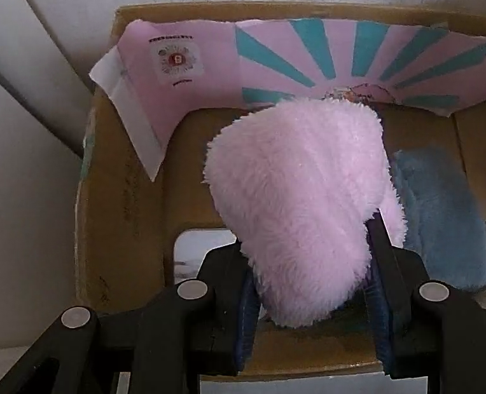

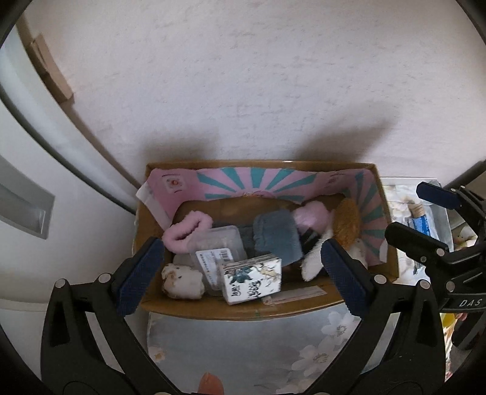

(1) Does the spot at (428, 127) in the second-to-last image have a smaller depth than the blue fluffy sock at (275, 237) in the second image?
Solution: No
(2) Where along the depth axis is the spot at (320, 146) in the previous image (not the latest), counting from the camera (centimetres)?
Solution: 10.3 cm
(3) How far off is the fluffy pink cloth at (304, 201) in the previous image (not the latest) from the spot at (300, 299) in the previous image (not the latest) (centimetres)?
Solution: 2.4 cm
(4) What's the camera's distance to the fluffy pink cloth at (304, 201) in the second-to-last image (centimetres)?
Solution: 9.6 cm
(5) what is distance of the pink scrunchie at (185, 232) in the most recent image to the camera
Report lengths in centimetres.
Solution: 25.7 cm
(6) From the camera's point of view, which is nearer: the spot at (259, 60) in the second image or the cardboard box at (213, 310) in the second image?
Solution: The spot at (259, 60) in the second image
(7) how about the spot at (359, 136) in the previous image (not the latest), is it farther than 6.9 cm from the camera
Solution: Yes
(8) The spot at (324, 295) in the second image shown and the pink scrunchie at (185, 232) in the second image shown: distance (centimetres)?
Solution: 20.6 cm
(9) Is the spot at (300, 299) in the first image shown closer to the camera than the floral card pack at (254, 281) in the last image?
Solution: Yes
